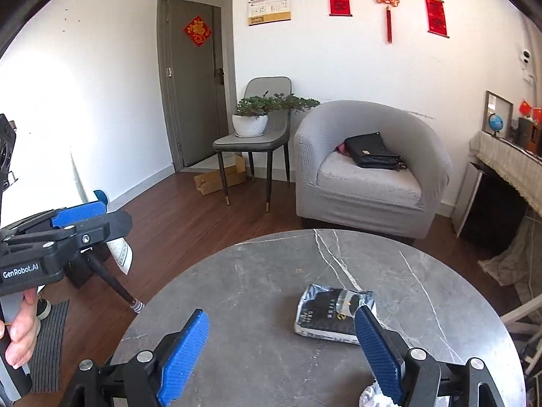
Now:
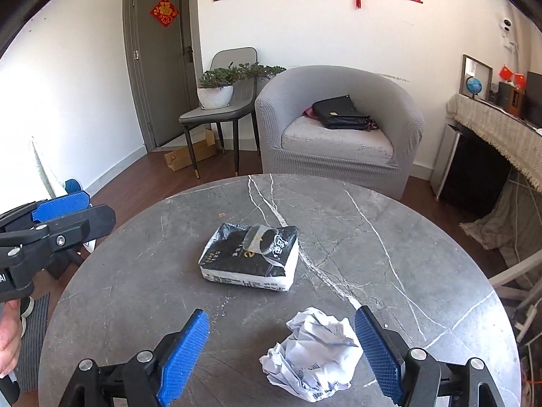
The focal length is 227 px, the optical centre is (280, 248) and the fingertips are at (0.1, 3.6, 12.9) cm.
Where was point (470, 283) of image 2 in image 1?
[492, 332]
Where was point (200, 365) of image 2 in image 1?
[300, 405]
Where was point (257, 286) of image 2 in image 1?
[345, 341]
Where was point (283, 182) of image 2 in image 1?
[347, 240]
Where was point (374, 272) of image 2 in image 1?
[425, 327]
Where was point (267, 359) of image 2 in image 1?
[368, 399]
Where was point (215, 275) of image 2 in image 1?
[310, 332]
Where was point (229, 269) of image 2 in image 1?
[325, 329]
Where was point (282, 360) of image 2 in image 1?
[377, 399]
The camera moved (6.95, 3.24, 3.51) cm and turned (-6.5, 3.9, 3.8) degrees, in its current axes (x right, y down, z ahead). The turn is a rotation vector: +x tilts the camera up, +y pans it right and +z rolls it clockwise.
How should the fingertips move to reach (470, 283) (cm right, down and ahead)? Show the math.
In image 1: (492, 332)
Lens distortion: too large to triangulate
Estimated depth ≈ 16.7 cm
Right of the camera ≈ 19.1 cm
Down from the camera ≈ 3.6 cm
Offset = (right, down, depth) - fingertips = (19.1, 3.6, 16.7) - (0.1, 3.6, 12.9) = (19.0, 0.0, 3.8) cm
Between the fingers? no
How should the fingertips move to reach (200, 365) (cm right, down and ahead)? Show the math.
In image 1: (300, 405)
Lens distortion: too large to triangulate
Estimated depth ≈ 13.5 cm
Right of the camera ≈ -5.6 cm
Down from the camera ≈ 8.1 cm
Offset = (right, down, depth) - fingertips = (-5.6, 8.1, 13.5) - (0.1, 3.6, 12.9) = (-5.7, 4.5, 0.6) cm
Between the fingers? no
